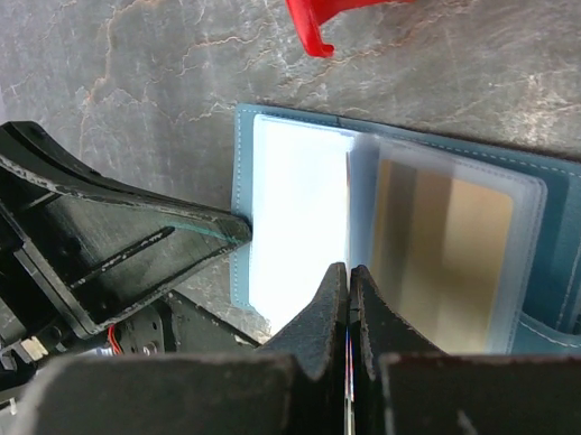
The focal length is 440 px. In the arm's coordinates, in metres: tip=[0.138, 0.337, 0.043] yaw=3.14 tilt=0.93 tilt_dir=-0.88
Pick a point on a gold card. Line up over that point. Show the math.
Gold card: pixel (442, 224)
Where the gripper would land: (390, 258)
Error right in the picture: about 0.022 m
Error up in the picture: about 0.017 m
Picture right, in the arm's axes = (cos(yaw), sin(yaw)) = (cos(3.14), sin(3.14)) = (-1.000, 0.002)
Picture up, in the arm's axes = (-sin(yaw), cos(yaw)) = (-0.002, -1.000)
Move = error right * picture right + error up * picture up = 0.022 * (-1.000, 0.002) + 0.017 * (-0.002, -1.000) = (-0.022, -0.017) m
Target = tip + move = (0.138, 0.337) + (-0.022, -0.017) = (0.116, 0.320) m
Length of the move = sqrt((-0.022)^2 + (-0.017)^2) = 0.028 m
Lined up before moving (within 0.02 m)? 0.028 >= 0.02, so no
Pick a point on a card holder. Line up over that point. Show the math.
Card holder: pixel (554, 325)
Where the gripper would land: (390, 258)
Error right in the picture: about 0.059 m
Error up in the picture: about -0.012 m
Picture right, in the arm's axes = (cos(yaw), sin(yaw)) = (cos(3.14), sin(3.14)) = (-1.000, 0.002)
Picture up, in the arm's axes = (-sin(yaw), cos(yaw)) = (-0.002, -1.000)
Move = error right * picture right + error up * picture up = 0.059 * (-1.000, 0.002) + (-0.012) * (-0.002, -1.000) = (-0.059, 0.012) m
Target = tip + move = (0.138, 0.337) + (-0.059, 0.012) = (0.079, 0.349) m
Length of the move = sqrt((-0.059)^2 + 0.012^2) = 0.060 m
Lined up before moving (within 0.02 m)? 0.060 >= 0.02, so no
